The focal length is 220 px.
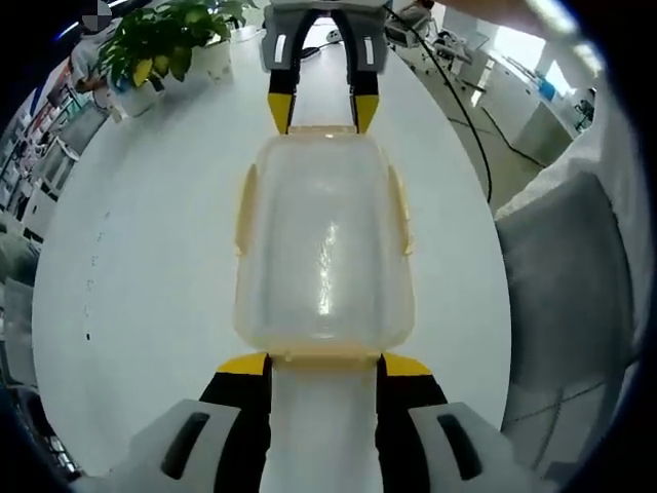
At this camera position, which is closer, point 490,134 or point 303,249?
point 303,249

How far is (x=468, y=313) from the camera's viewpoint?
0.184m

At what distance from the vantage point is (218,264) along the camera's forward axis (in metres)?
0.202

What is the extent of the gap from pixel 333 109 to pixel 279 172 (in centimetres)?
21.5

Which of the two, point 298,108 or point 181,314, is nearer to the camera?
point 181,314

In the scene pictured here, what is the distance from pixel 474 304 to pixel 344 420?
0.175 meters

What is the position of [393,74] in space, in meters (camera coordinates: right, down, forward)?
(0.162, -0.421, 0.361)

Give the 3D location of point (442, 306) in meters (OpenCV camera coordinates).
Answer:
(0.117, 0.052, 0.188)

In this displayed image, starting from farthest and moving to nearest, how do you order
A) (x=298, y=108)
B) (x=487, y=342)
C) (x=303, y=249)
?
(x=298, y=108), (x=487, y=342), (x=303, y=249)

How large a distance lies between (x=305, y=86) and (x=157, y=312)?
1.427 ft

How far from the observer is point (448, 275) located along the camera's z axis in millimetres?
199

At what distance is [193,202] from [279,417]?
255mm

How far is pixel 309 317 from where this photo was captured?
0.128 m

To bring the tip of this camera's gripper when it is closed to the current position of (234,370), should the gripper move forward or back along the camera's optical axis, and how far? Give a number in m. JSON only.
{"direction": "back", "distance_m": 0.043}

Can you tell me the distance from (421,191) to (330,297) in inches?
7.16

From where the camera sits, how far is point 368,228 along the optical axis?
0.479 ft

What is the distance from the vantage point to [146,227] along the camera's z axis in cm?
22.0

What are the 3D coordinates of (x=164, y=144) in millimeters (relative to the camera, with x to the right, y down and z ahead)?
(-294, -201, 280)

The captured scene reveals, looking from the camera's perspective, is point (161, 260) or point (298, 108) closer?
point (161, 260)

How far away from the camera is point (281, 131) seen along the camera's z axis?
165 mm

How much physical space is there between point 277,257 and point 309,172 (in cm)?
7.2

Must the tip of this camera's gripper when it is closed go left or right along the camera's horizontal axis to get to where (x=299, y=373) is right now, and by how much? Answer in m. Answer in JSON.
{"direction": "left", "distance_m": 0.020}

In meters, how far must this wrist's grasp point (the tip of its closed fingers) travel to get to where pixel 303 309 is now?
0.020

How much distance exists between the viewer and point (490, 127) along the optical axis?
148.4cm

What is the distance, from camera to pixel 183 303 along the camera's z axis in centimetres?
18.7

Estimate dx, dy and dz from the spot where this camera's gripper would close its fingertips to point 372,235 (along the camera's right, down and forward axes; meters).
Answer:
(0.034, -0.063, 0.020)

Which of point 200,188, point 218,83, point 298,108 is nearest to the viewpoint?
point 200,188
